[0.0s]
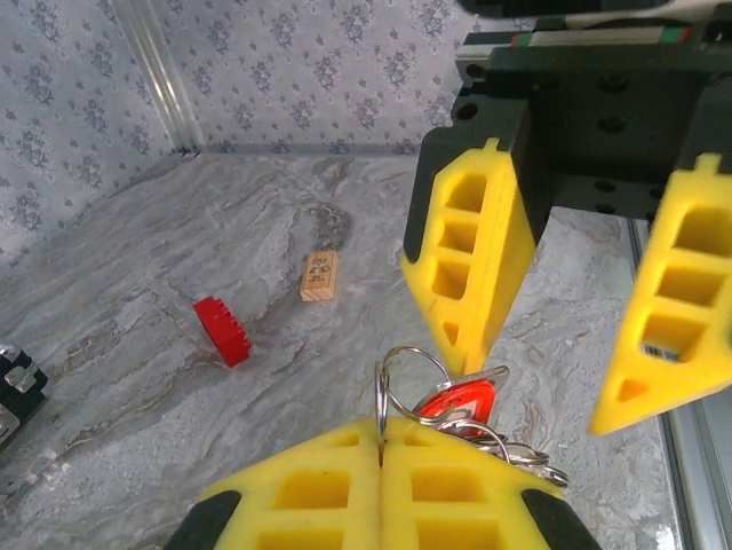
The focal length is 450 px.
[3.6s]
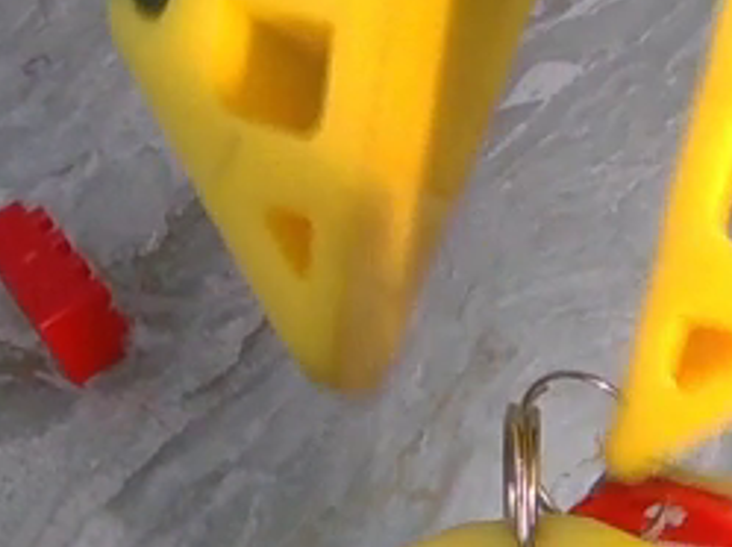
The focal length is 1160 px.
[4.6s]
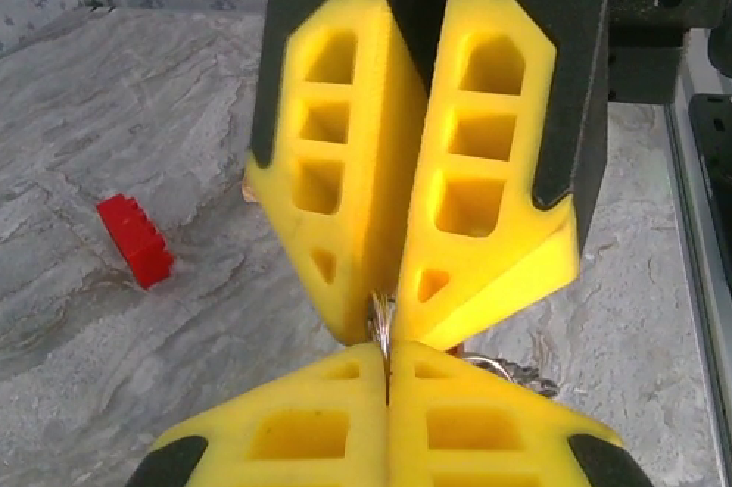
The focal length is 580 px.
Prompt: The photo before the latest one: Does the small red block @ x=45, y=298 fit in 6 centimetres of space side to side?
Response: yes

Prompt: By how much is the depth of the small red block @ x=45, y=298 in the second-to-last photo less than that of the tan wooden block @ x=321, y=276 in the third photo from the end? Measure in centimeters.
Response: 7.2 centimetres

